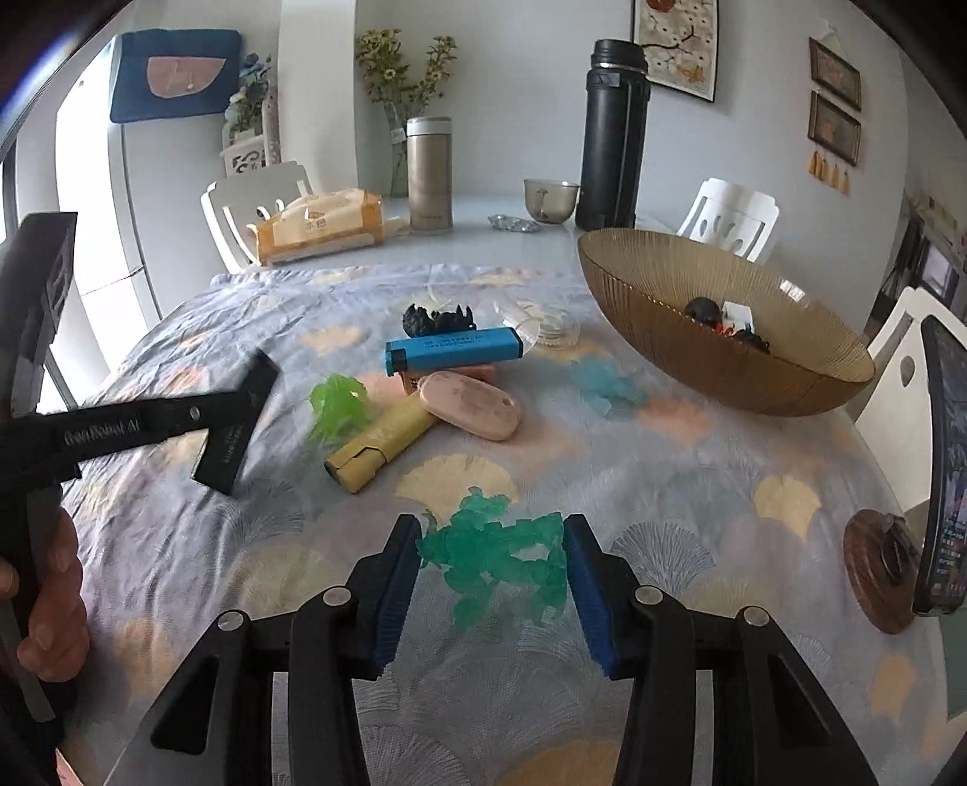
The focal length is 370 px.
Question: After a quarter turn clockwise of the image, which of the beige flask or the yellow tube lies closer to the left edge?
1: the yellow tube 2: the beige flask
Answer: 1: the yellow tube

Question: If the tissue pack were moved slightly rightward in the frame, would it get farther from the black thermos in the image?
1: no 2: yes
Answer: 1: no

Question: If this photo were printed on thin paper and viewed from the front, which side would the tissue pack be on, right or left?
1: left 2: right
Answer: 1: left

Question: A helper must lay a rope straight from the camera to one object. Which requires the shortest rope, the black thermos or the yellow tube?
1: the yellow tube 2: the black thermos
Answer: 1: the yellow tube

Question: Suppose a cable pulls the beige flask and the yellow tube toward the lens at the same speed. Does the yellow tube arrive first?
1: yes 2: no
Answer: 1: yes

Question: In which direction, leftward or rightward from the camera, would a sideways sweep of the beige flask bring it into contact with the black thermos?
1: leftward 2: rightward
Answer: 2: rightward

